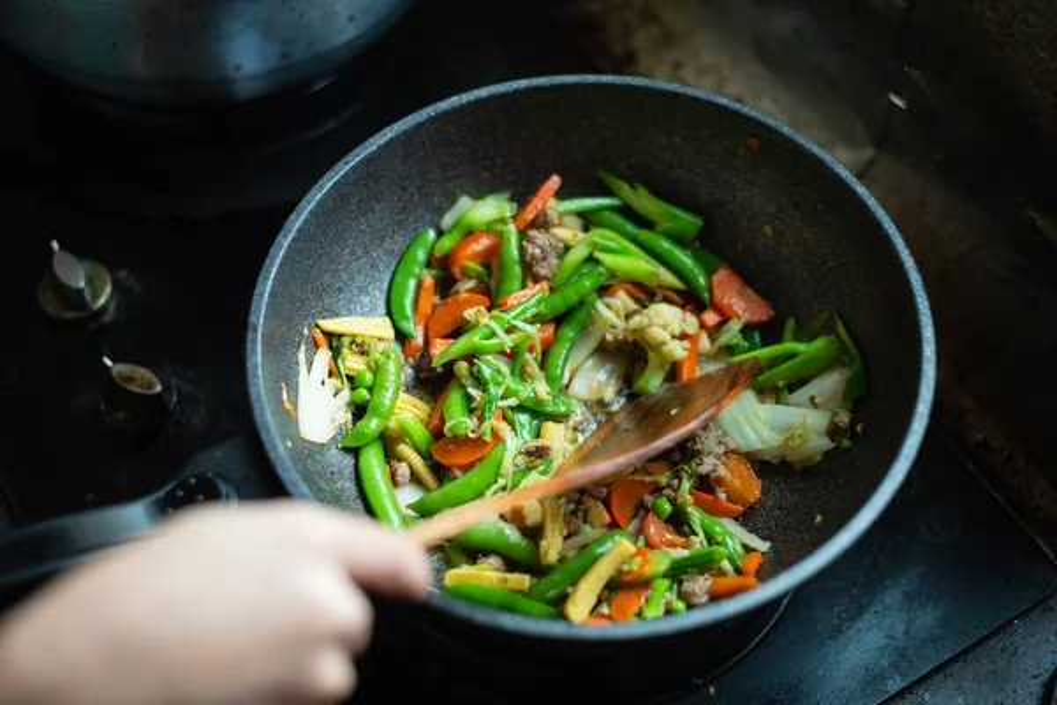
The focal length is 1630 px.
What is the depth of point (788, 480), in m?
0.698
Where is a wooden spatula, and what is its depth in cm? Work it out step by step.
Pixel: (610, 445)
Edge pixels: (416, 540), (754, 371)
Span in pixels = √((754 − 416)² + (540 − 371)²) = 378 px
True span ≈ 15.4 cm
Distance = focal length × true span ÷ span in pixels = 1630 × 15.4 ÷ 378 = 66.4 cm
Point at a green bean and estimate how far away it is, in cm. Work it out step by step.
Pixel: (502, 600)
Edge pixels: (446, 587), (559, 614)
Span in pixels = √((559 − 446)² + (614 − 587)²) = 116 px
True span ≈ 4.5 cm
Distance = focal length × true span ÷ span in pixels = 1630 × 4.5 ÷ 116 = 63.2 cm
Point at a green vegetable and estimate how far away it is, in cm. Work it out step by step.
Pixel: (659, 251)
Edge pixels: (596, 212), (710, 291)
Span in pixels = √((710 − 596)² + (291 − 212)²) = 139 px
True span ≈ 6.3 cm
Distance = focal length × true span ÷ span in pixels = 1630 × 6.3 ÷ 139 = 73.9 cm
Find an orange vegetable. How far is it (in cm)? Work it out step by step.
Pixel: (421, 316)
Edge pixels: (411, 356), (430, 277)
Span in pixels = √((430 − 411)² + (356 − 277)²) = 81 px
True span ≈ 3.7 cm
Distance = focal length × true span ÷ span in pixels = 1630 × 3.7 ÷ 81 = 74.5 cm
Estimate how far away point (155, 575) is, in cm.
46.2
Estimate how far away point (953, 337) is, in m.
0.772
